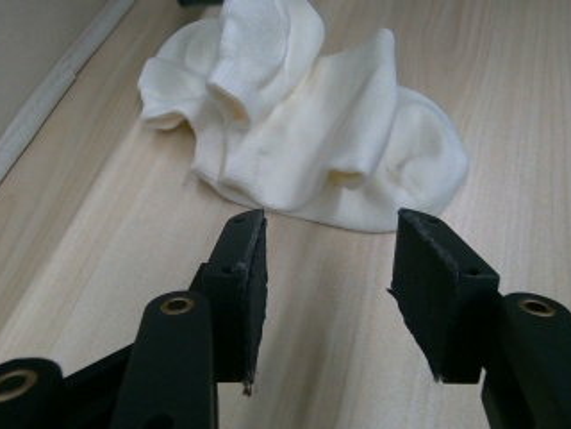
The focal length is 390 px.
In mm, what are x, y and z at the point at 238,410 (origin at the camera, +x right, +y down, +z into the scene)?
(-16, 68, 135)

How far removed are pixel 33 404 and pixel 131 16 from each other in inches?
8.34

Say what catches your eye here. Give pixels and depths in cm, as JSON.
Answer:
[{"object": "socks", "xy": [313, 134], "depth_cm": 18.2}]

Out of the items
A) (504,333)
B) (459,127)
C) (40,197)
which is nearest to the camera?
(504,333)

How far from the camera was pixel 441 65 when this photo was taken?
0.202 meters

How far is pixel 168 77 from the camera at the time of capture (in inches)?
7.16

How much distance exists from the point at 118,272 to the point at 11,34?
104 millimetres

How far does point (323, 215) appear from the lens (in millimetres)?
165

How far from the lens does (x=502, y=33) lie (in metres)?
0.214

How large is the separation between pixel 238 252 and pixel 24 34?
0.150 meters

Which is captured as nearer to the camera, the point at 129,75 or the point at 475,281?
the point at 475,281

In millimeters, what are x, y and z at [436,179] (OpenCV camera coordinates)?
(68, -16, 172)

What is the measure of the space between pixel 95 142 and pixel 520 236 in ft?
0.632

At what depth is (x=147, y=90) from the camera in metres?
0.180

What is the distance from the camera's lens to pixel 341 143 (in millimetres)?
157

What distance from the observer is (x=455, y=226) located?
0.540ft

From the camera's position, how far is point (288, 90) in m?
0.177

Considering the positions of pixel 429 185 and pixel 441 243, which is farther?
pixel 429 185
